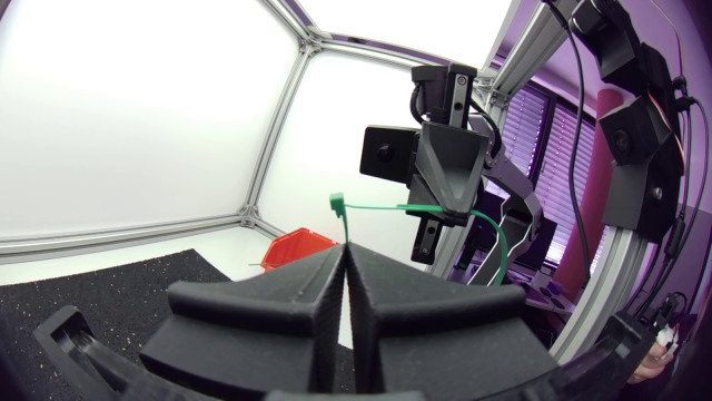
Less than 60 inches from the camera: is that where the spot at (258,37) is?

Yep

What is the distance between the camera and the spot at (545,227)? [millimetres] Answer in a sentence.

From where the picture was taken, the spot at (545,227) is about 1478 millimetres away.

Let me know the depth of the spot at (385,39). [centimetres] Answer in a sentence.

Looking through the camera, the spot at (385,39) is about 73.2 centimetres away.

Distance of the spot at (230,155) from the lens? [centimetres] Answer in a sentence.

The spot at (230,155) is at a depth of 78.8 centimetres.

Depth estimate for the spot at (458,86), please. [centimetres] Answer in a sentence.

From the viewpoint of this photo, the spot at (458,86) is 16.0 centimetres away.

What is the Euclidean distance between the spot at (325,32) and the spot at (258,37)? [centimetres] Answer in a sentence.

The actual distance between the spot at (325,32) and the spot at (258,37) is close to 26.2 centimetres.

